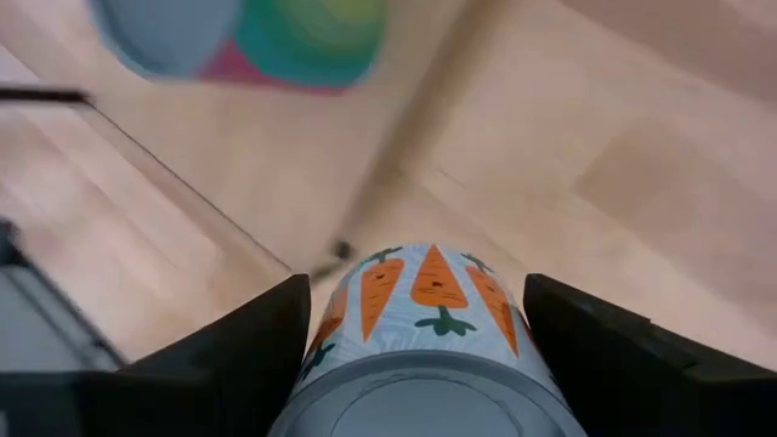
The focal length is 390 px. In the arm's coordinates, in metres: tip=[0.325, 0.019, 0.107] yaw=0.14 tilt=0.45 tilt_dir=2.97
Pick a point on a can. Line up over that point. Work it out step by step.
Can: pixel (425, 365)
Where the gripper would land: (423, 288)
Offset right in the image ≈ 0.014 m
Offset up in the image ≈ 0.004 m
Image right, in the arm's axes = (cos(yaw), sin(yaw)) = (cos(0.14), sin(0.14)) = (0.990, 0.140)
Image up, in the arm's axes = (-sin(yaw), cos(yaw)) = (-0.140, 0.990)
Move = offset right * image right + offset up * image up = 0.014 * (0.990, 0.140) + 0.004 * (-0.140, 0.990) = (0.013, 0.006) m
Target = tip + move = (0.325, 0.019) + (0.013, 0.006) = (0.338, 0.025) m
Distance to move = sqrt(0.013^2 + 0.006^2) = 0.014 m
Lined up before the move (within 0.02 m)? 0.014 < 0.02, so yes
